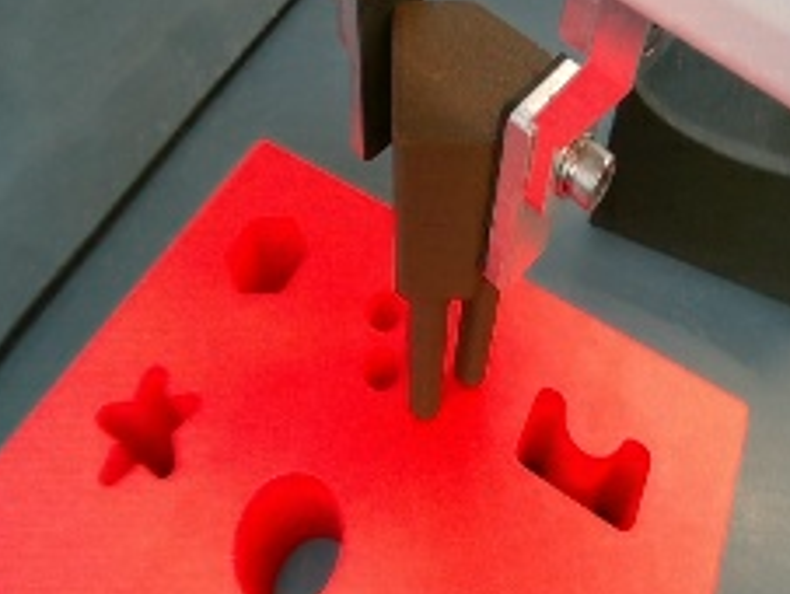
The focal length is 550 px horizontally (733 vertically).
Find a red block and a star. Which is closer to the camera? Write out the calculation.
Red block: at (550, 543), depth ≈ 17.5 cm
Star: at (141, 428), depth ≈ 21.4 cm
Comparison: 17.5 < 21.4
Closer to the camera: red block
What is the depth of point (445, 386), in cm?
20.2
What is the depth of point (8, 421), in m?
0.26
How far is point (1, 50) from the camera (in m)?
0.28
